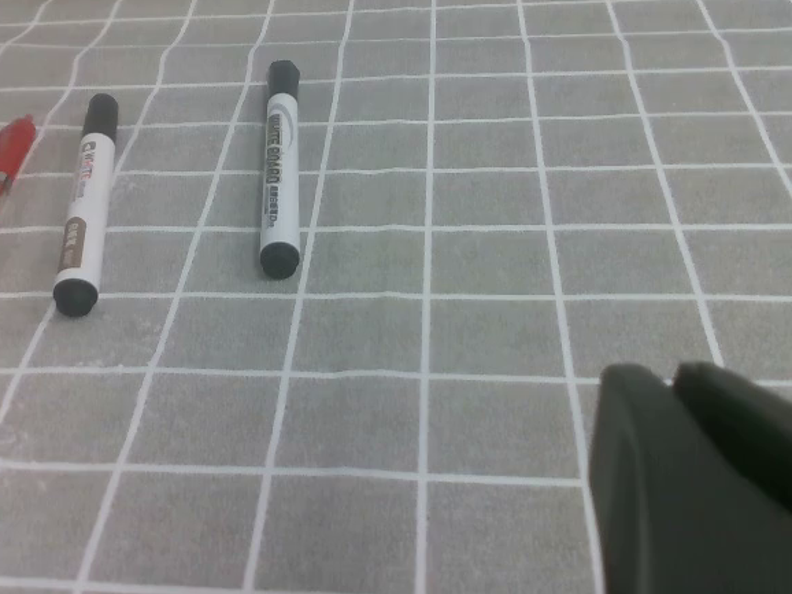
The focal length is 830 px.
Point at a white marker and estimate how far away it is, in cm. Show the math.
Location: (84, 203)
Edges: (70, 203), (106, 208)
Apparent size = sqrt((106 - 70)^2 + (208 - 203)^2) = 36 px
Physical size ≈ 1.4 cm
Depth = focal length * physical size / apparent size = 830 * 1.4 / 36 = 32.3 cm
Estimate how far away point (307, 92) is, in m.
0.41
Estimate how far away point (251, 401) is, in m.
0.28
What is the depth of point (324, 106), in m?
0.41
